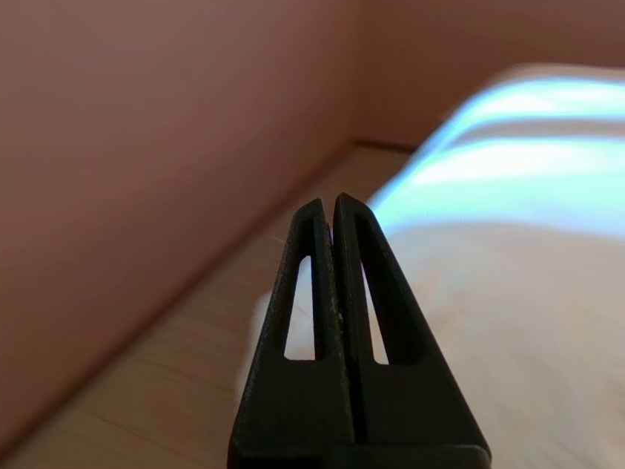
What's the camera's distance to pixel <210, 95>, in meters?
1.460m
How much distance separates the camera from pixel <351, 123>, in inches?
112.2in
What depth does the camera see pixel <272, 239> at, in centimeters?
189.1cm
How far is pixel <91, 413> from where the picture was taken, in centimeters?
111.5cm
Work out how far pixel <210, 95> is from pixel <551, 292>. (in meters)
1.211m
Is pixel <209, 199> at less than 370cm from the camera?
yep
